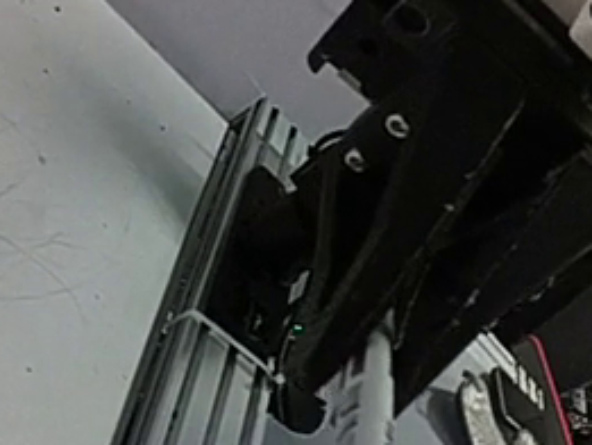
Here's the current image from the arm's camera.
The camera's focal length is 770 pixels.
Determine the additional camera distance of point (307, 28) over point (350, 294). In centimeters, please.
57.0 cm.
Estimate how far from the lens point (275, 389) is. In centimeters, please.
58.1 cm.
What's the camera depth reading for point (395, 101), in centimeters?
18.2 cm.
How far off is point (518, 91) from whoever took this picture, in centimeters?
16.1 cm.
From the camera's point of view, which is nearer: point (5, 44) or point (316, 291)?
Point (316, 291).
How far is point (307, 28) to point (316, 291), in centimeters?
58.5 cm.
